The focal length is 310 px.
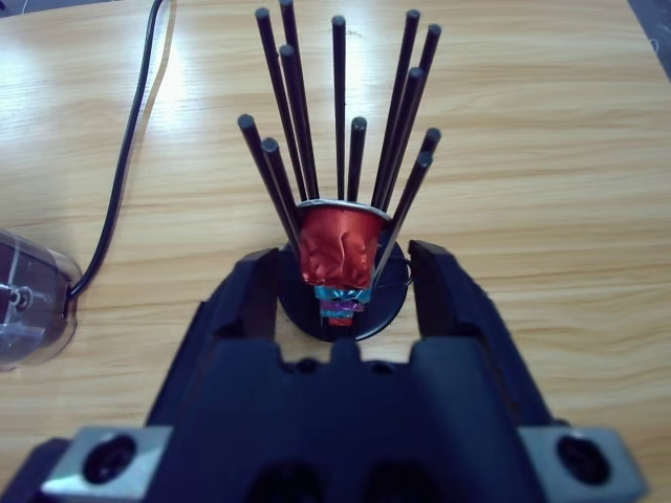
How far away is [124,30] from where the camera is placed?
13.39 inches

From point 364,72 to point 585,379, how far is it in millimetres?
352

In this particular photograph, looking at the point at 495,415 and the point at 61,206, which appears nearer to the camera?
the point at 495,415

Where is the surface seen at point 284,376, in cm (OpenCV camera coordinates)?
(-1.1, 2.1, 5.9)

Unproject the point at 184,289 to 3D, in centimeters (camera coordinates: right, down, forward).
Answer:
(-13.4, 2.0, 26.0)

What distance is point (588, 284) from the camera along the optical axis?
0.268 metres

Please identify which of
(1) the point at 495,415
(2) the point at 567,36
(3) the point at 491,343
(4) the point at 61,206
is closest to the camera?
(1) the point at 495,415

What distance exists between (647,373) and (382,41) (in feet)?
1.331

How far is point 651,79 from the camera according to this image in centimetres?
33.8

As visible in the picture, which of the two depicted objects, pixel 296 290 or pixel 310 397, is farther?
pixel 296 290

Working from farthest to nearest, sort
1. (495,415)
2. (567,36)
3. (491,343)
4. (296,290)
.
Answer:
(567,36) → (296,290) → (491,343) → (495,415)

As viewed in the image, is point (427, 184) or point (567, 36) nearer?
point (427, 184)

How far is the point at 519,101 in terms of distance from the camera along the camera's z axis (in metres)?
0.323

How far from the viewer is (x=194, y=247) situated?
10.65 inches

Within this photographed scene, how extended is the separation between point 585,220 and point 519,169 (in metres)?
0.076

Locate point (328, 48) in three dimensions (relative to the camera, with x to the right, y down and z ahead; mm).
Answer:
(-17, -236, 337)

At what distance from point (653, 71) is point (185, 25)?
1.772 feet

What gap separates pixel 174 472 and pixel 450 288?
76 mm

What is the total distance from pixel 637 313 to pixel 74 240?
1.612 ft

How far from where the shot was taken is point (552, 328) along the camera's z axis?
0.844ft

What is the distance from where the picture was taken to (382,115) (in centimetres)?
31.3

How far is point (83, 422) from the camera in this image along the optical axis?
229mm

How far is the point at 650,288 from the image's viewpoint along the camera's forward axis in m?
0.268
